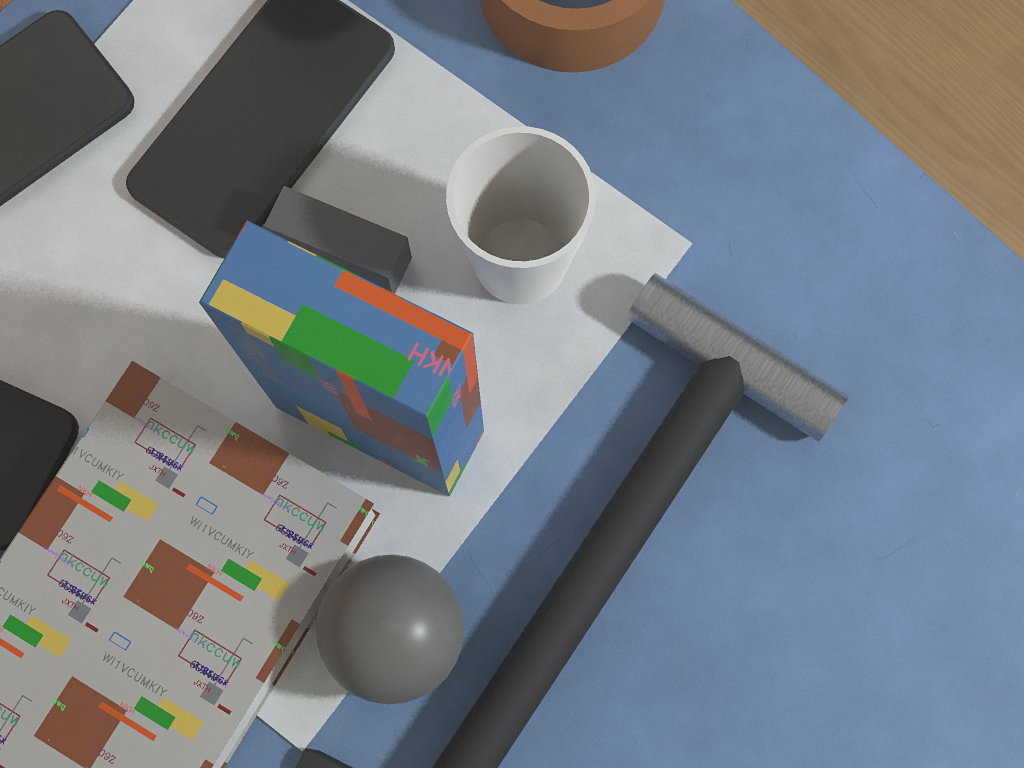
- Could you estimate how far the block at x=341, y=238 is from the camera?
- 726 mm
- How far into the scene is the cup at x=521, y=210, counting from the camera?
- 748 mm
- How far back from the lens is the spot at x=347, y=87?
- 769 mm
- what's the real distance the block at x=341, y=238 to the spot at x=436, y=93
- 104 mm
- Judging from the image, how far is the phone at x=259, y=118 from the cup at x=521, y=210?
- 142 mm
